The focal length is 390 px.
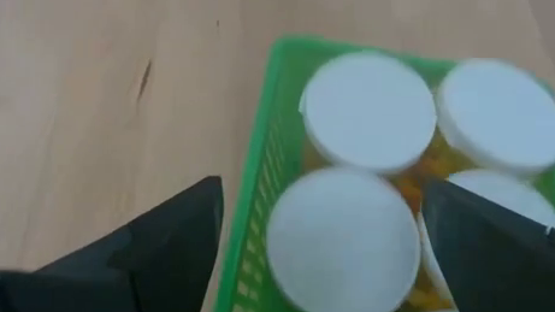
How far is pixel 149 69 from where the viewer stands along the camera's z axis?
0.703 ft

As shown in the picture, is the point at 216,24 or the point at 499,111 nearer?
the point at 499,111

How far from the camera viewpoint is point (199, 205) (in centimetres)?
9.1

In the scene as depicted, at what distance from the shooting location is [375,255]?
4.47 inches

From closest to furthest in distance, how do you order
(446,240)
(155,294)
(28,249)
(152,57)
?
1. (155,294)
2. (446,240)
3. (28,249)
4. (152,57)

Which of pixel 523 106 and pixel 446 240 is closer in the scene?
pixel 446 240

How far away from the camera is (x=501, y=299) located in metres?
0.075

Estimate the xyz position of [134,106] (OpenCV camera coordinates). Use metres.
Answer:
(-0.075, -0.026, 0.205)

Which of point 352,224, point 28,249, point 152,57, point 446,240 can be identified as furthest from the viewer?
point 152,57

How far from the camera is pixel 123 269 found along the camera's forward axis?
0.203ft

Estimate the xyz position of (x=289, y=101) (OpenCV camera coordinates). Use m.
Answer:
(0.005, -0.021, 0.150)

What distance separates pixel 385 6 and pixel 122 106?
0.168 metres

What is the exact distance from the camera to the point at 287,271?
0.111 metres

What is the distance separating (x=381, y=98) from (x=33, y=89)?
0.181 m

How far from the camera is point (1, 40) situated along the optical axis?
218 millimetres

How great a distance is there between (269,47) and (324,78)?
9.7cm

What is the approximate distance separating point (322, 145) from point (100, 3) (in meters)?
0.183

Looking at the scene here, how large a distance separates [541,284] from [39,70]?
237 millimetres

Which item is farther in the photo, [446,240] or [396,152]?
[396,152]

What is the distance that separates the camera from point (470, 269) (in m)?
0.084

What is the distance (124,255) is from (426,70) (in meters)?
0.125

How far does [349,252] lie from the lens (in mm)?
114

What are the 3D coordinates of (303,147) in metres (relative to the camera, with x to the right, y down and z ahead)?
(0.009, -0.003, 0.136)
